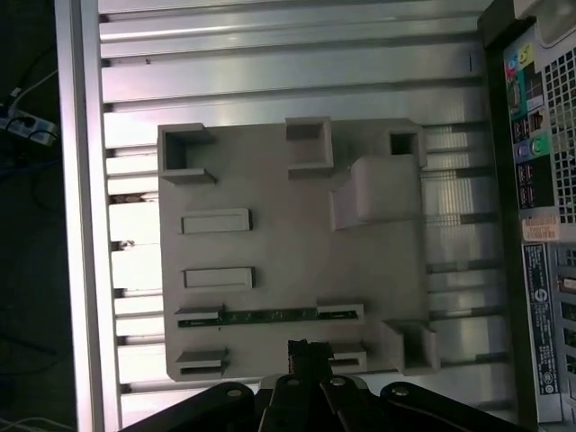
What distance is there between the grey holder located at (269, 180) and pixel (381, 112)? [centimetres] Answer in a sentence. The estimated distance from pixel (381, 112) to the grey holder located at (269, 180) is 11.3 centimeters.
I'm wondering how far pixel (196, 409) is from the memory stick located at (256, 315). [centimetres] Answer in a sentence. The estimated distance from pixel (196, 409) to the memory stick located at (256, 315) is 18.5 centimeters.
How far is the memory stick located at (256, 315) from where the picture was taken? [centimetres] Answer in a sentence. The memory stick located at (256, 315) sits 28.1 centimeters from the camera.
